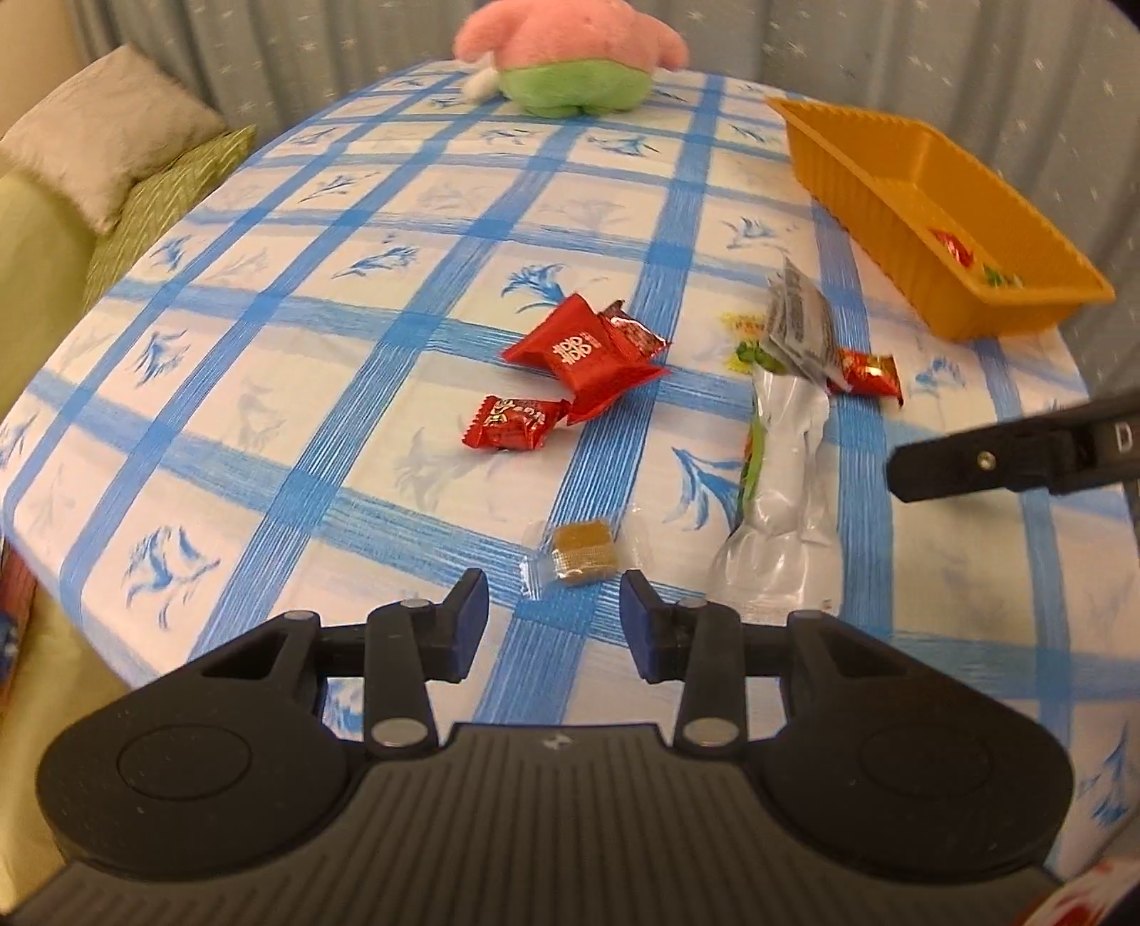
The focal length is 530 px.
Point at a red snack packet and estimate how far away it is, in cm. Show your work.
Pixel: (504, 422)
Edge pixels: (513, 448), (517, 399)
Size in the image = sqrt((517 - 513)^2 + (448 - 399)^2) = 49 px
Real size: about 2.1 cm
Distance = focal length * real size / size in the image = 530 * 2.1 / 49 = 22.7 cm
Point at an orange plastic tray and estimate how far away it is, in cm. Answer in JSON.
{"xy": [892, 178], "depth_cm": 39.8}
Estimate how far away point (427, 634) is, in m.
0.093
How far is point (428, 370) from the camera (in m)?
0.259
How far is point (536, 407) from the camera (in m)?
0.219
